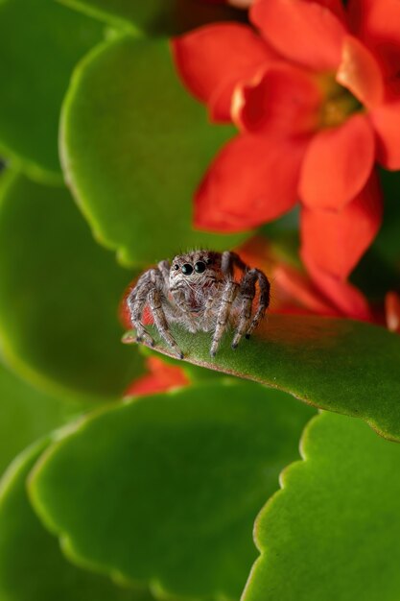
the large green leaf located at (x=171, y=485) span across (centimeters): 2
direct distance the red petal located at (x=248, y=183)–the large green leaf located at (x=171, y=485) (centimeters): 2
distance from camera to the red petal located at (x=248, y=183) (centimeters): 10
